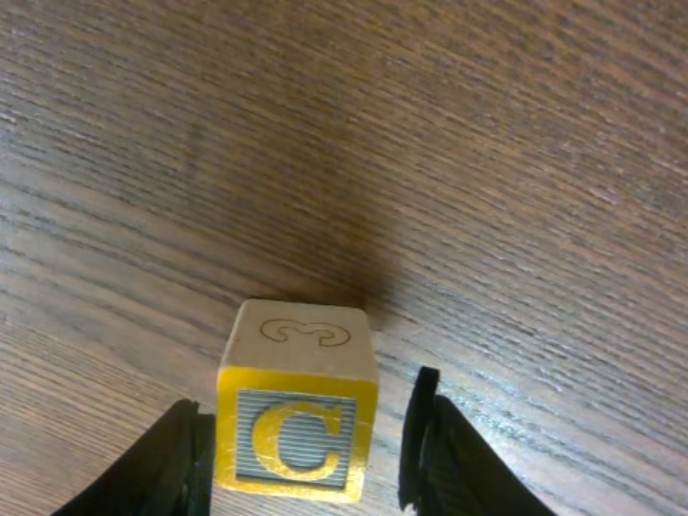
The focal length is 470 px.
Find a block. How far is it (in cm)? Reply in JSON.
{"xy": [297, 380], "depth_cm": 8.2}
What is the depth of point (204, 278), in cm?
11.1
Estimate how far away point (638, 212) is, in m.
0.099
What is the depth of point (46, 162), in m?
0.104
